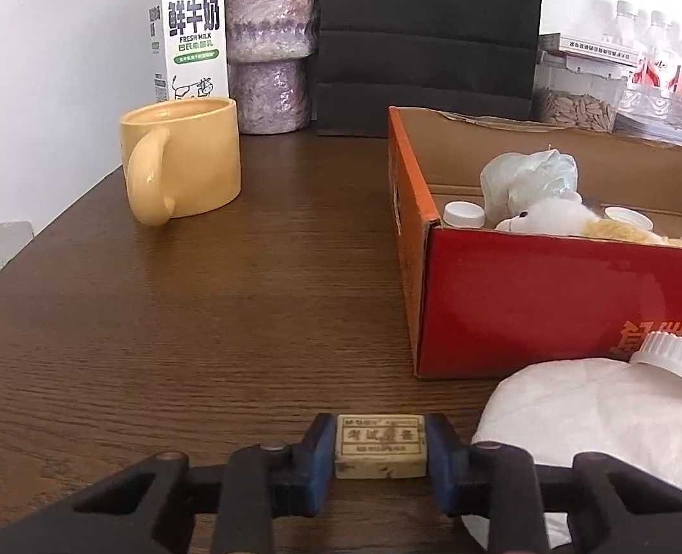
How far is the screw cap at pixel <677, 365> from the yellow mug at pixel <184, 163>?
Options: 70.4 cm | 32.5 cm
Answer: 32.5 cm
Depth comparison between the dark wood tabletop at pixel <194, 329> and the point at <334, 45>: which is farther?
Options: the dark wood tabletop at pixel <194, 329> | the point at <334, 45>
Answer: the point at <334, 45>
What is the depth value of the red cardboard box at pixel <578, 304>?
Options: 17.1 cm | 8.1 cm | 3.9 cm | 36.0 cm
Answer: 17.1 cm
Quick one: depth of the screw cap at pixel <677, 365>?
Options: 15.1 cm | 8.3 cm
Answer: 15.1 cm
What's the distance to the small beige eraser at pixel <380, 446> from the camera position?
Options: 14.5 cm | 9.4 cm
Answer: 14.5 cm
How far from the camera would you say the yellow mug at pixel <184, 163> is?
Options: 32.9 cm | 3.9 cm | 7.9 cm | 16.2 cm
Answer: 32.9 cm
